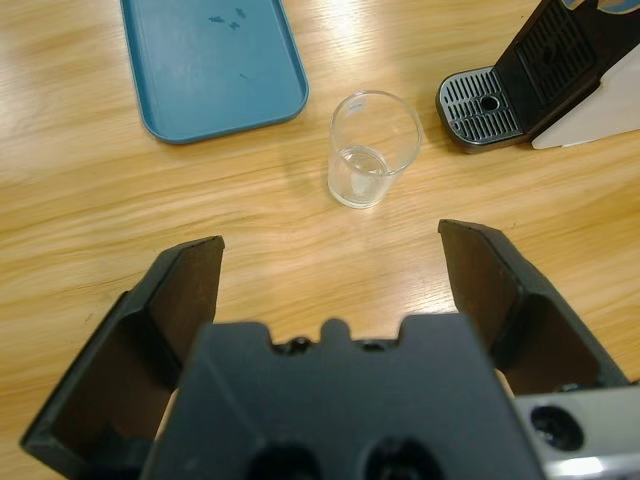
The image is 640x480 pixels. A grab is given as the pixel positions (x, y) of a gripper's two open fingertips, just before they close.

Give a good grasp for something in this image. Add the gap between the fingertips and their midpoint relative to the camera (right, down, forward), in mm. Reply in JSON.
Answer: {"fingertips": [[321, 130], [418, 169]], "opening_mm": 90, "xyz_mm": [37, -94, 254]}

